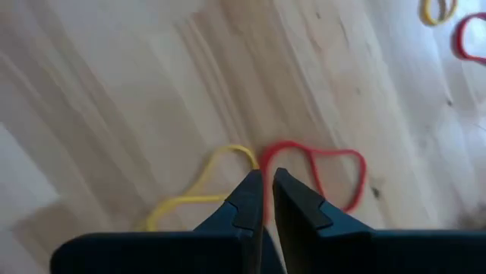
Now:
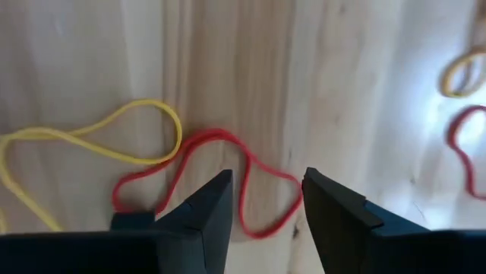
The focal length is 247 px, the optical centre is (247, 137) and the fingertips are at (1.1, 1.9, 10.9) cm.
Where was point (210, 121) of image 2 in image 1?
[269, 136]
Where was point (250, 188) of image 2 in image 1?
[322, 174]
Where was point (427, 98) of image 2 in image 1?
[420, 34]
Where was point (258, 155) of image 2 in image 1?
[315, 146]
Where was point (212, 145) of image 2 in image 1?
[279, 155]
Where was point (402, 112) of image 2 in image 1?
[406, 55]
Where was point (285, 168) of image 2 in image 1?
[340, 146]
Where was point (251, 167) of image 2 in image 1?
[314, 157]
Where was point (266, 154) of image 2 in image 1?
[320, 142]
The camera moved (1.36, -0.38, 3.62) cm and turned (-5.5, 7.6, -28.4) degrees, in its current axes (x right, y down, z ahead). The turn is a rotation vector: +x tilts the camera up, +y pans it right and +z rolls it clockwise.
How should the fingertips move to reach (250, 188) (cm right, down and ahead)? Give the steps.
In image 1: (322, 174)
Lens distortion: small
Without the rotation = (322, 174) rotated by (5.5, -7.6, 28.4) degrees = (268, 172)
Disparity in x = 268 − 250 = 18 px
Pixels from centre = 268 − 247 = 21 px
Depth = (focal length × move right − pixels from centre × move ahead) ÷ disparity = (247 × 1.36 − 21 × 3.62) ÷ 18 = (335.92 − 76.02) ÷ 18 = 259.9 ÷ 18 = 14.4 cm
Right of the camera = (x − centre x) × depth ÷ focal length = (250 − 247) × 14.4 ÷ 247 = 0.2 cm
Down from the camera = (y − centre y) × depth ÷ focal length = (188 − 137) × 14.4 ÷ 247 = 3.0 cm
Offset = (right, down, depth) − fingertips = (0.2, 3.0, 14.4) − (1.1, 1.9, 10.9) = (-0.9, 1.1, 3.5) cm
Is that point where the fingertips would close? no
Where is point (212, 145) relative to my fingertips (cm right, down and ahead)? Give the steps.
In image 1: (279, 155)
Lens distortion: small
Without the rotation = (279, 155) rotated by (5.5, -7.6, 28.4) degrees = (241, 137)
Disparity in x = 241 − 212 = 29 px
Pixels from centre = 241 − 247 = -6 px
Depth = (focal length × move right − pixels from centre × move ahead) ÷ disparity = (247 × 1.36 − (-6) × 3.62) ÷ 29 = (335.92 − (-21.72)) ÷ 29 = 357.64 ÷ 29 = 12.3 cm
Right of the camera = (x − centre x) × depth ÷ focal length = (212 − 247) × 12.3 ÷ 247 = -1.7 cm
Down from the camera = (y − centre y) × depth ÷ focal length = (145 − 137) × 12.3 ÷ 247 = 0.4 cm
Offset = (right, down, depth) − fingertips = (-1.7, 0.4, 12.3) − (1.1, 1.9, 10.9) = (-2.8, -1.5, 1.4) cm
Is that point where the fingertips would close? no
